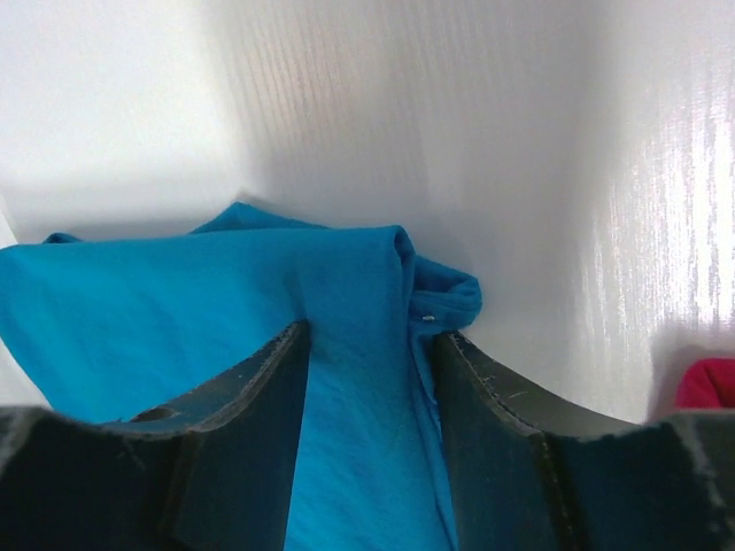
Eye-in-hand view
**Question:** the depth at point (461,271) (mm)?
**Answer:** Looks like 137 mm.

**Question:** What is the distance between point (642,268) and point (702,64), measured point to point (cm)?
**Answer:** roughly 5.1 cm

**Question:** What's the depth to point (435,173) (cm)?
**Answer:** Estimated at 13.9 cm.

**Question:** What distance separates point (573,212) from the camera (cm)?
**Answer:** About 12.4 cm.

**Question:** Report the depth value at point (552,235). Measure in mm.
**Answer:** The depth is 129 mm.

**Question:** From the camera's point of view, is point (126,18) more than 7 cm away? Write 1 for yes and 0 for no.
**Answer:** 1

